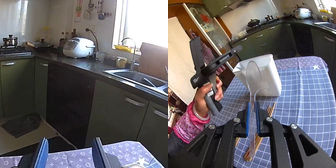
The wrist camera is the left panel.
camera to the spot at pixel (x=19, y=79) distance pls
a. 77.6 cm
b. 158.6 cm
b.
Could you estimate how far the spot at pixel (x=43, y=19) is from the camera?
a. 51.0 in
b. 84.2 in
b.
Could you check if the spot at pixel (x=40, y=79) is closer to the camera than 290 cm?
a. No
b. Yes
b.
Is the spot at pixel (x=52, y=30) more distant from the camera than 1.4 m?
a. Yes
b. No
a.
